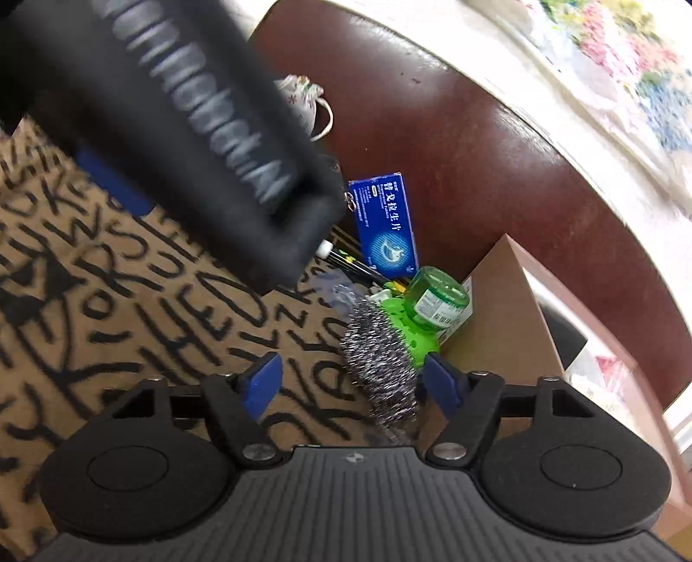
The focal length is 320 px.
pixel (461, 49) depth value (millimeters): 277
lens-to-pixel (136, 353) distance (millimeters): 131
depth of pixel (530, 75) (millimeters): 272
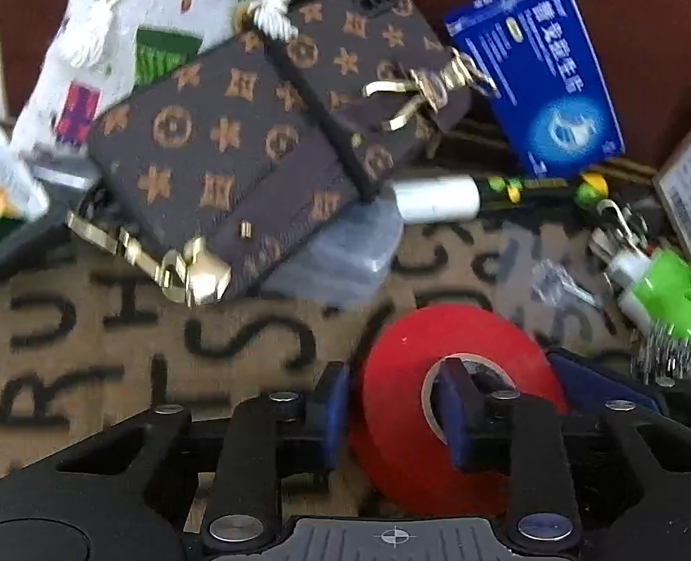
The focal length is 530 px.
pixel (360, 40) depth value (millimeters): 179
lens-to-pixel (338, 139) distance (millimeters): 167
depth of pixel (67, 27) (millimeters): 143
